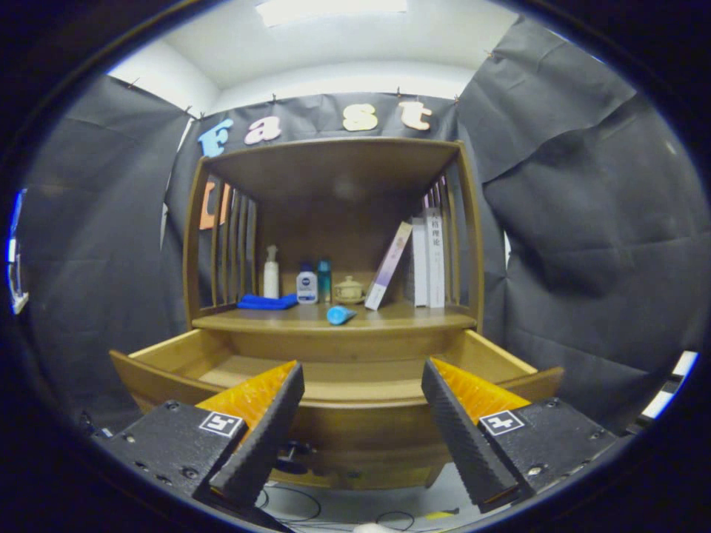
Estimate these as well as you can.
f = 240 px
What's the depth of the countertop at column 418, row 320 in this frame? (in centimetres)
39.5
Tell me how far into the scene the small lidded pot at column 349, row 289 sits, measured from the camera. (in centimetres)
63.1
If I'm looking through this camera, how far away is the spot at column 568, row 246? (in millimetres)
566
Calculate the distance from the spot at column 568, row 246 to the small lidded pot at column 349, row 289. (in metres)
0.763
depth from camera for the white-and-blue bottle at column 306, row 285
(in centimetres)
66.4
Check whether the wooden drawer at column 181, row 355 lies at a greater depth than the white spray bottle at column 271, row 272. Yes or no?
No
